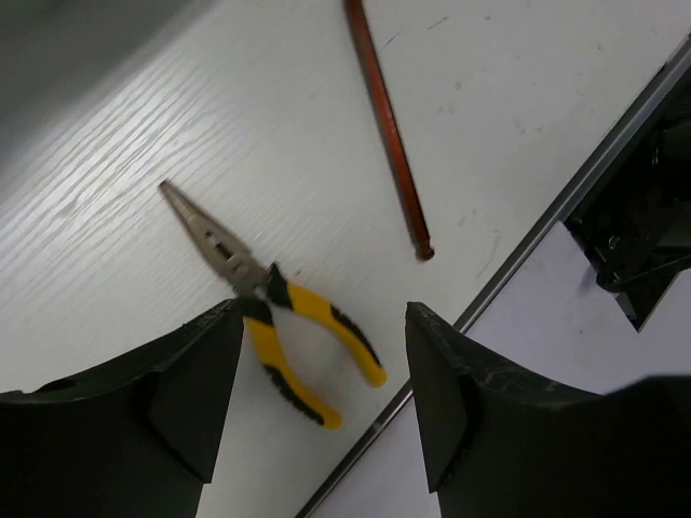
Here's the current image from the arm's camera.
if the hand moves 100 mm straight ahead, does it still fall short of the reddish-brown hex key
Yes
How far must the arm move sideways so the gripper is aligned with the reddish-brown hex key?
25 mm right
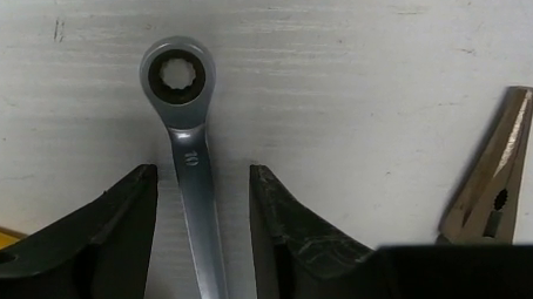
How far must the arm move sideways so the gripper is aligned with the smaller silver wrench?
6 mm left
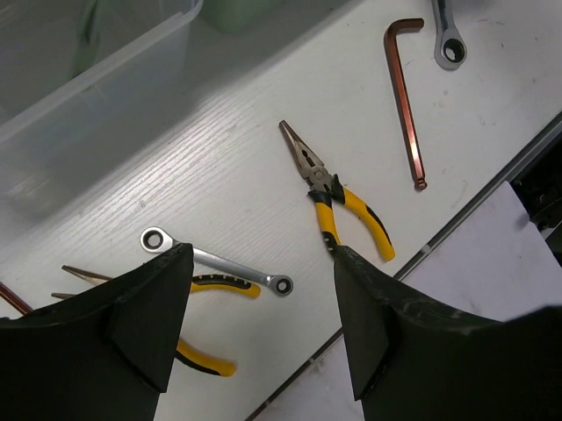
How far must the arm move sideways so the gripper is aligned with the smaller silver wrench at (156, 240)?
95 mm left
